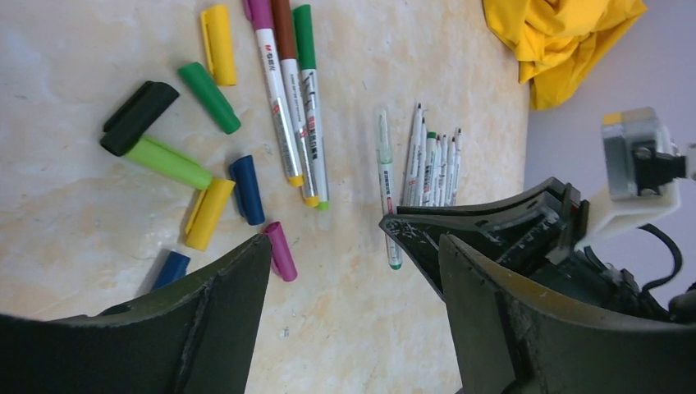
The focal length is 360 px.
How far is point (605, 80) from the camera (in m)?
0.680
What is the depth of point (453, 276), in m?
0.126
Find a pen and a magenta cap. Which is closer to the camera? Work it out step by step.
Pen: pixel (259, 22), depth ≈ 21.0 cm
Magenta cap: pixel (281, 258), depth ≈ 23.2 cm
Comparison: 21.0 < 23.2
Closer to the camera: pen
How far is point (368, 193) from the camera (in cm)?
31.6
